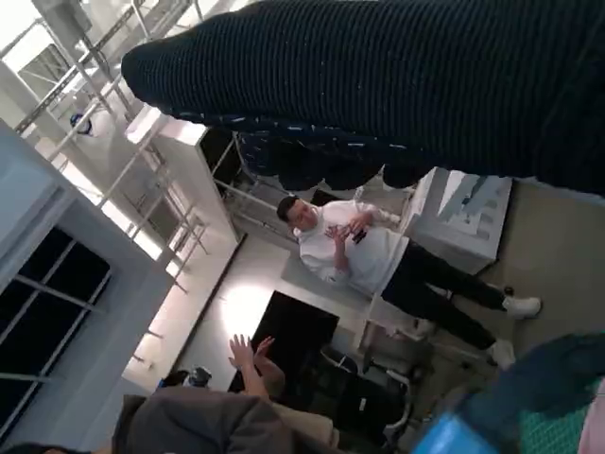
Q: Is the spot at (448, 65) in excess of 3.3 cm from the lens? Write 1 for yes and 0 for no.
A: 1
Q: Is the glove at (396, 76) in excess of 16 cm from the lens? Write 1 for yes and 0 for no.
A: 0
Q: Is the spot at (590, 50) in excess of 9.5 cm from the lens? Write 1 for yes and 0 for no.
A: 0
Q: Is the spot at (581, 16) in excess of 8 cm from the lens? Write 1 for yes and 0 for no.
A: 0
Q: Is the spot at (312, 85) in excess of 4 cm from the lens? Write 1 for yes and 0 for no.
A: 1
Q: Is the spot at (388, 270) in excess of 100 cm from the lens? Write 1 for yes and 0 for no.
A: 1
